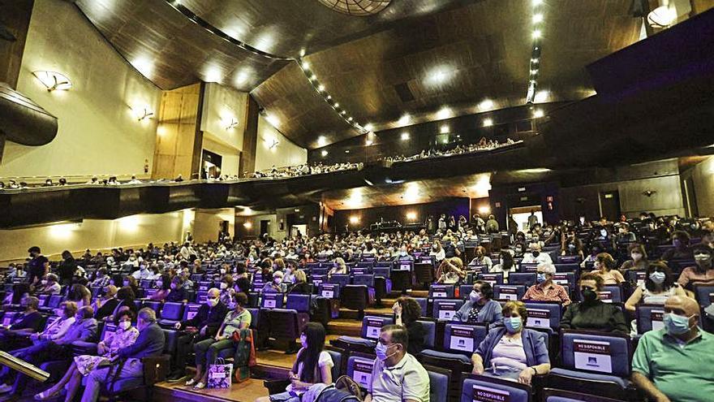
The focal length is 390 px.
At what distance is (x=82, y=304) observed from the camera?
5.77 meters

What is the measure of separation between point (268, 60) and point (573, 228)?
15.0m

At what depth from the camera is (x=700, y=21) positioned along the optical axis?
7348mm

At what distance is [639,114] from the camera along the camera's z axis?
977cm

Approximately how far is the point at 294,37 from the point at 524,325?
54.1ft

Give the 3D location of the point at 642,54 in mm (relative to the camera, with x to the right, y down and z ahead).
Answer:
(6316, -3234, 8656)

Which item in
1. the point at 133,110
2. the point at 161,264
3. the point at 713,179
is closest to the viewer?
the point at 161,264

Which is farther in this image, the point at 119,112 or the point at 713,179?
the point at 119,112

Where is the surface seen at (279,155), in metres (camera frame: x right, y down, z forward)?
(-4.96, -2.91, 25.05)

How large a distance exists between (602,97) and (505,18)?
6525 mm

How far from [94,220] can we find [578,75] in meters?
21.4

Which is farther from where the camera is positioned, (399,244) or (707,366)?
(399,244)

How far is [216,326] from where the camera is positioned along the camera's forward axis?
4.78 m

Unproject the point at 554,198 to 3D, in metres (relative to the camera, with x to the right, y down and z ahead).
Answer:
(7.94, -0.10, 15.71)

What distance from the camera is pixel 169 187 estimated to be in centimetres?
1619

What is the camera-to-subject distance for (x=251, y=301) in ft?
18.8

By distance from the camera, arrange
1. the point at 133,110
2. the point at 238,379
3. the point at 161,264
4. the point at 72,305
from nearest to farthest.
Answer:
the point at 238,379, the point at 72,305, the point at 161,264, the point at 133,110

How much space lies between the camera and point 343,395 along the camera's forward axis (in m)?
1.78

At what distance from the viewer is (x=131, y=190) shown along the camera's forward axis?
14828 mm

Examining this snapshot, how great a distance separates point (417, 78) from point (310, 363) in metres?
17.7

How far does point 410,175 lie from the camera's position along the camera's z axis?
17.7 metres

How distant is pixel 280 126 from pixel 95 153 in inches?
433

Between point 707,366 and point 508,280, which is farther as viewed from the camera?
point 508,280
